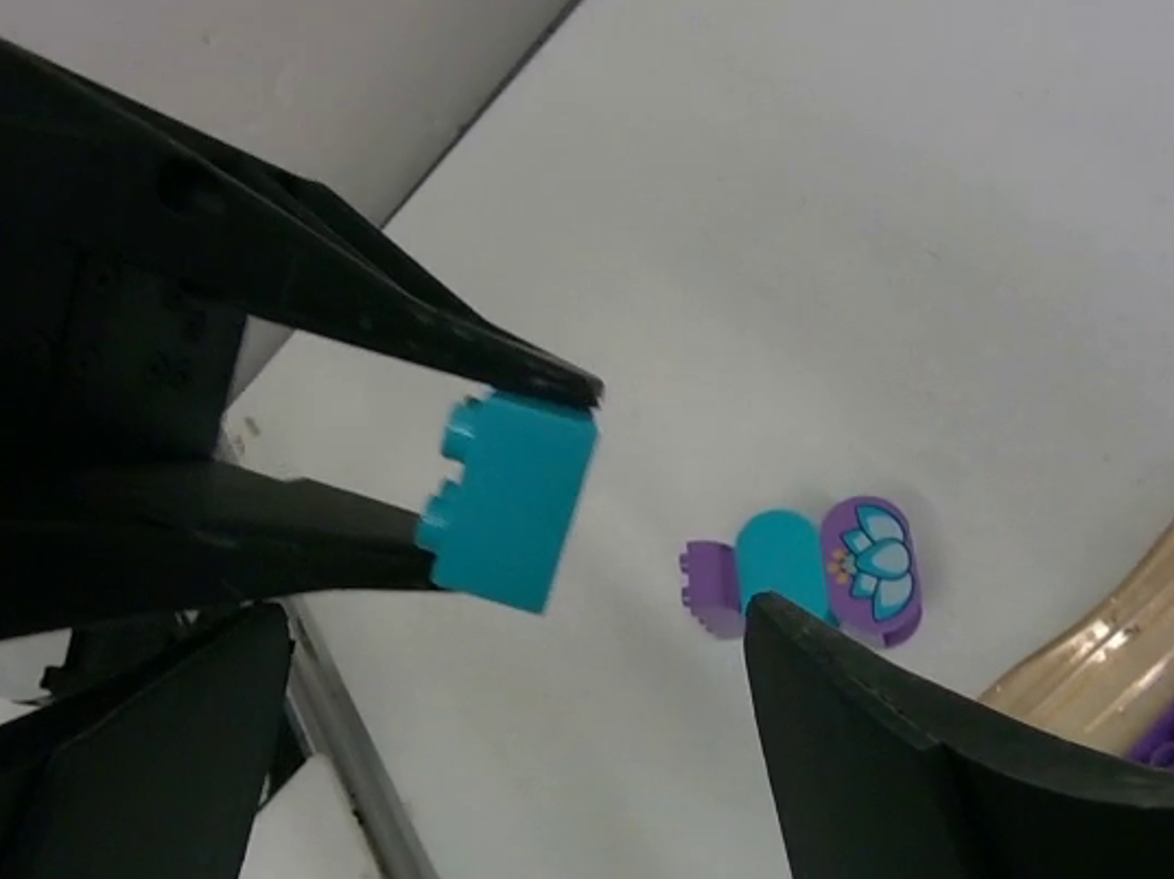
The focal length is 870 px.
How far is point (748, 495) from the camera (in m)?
0.453
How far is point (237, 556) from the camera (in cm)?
14.2
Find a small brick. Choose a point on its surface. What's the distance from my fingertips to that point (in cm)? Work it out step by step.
Where the fingertips would meet: pixel (516, 614), depth: about 14.9 cm
Small brick: pixel (711, 587), depth: about 38.6 cm
Forward = object depth - fingertip depth = 38.6 - 14.9 = 23.7 cm
Right of the fingertips: about 7.9 cm
Down from the fingertips: about 1.8 cm
Total distance = sqrt(forward^2 + right^2 + down^2) = sqrt(23.7^2 + 7.9^2 + 1.8^2) = 25.0 cm
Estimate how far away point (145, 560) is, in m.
0.134
